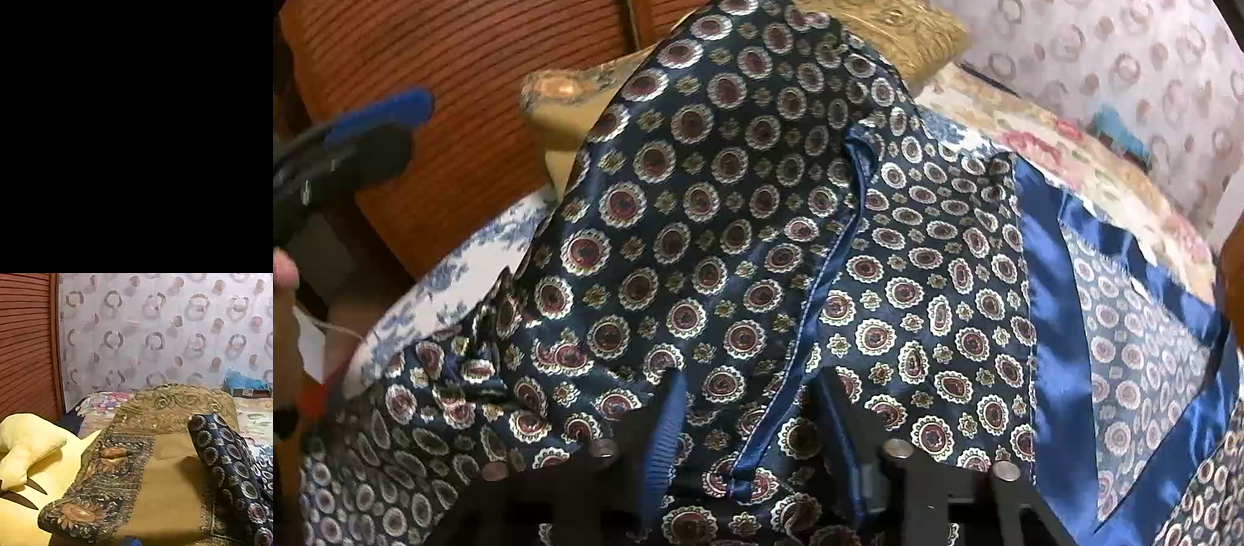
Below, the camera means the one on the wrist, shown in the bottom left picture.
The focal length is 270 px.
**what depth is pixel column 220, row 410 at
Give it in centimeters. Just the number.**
35.1

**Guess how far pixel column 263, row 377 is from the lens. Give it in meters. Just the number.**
2.012

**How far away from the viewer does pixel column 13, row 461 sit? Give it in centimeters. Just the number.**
46.4

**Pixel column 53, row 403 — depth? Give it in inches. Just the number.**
48.7

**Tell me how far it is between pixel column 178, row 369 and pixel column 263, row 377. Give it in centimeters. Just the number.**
67.8

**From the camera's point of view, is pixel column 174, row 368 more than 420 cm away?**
no

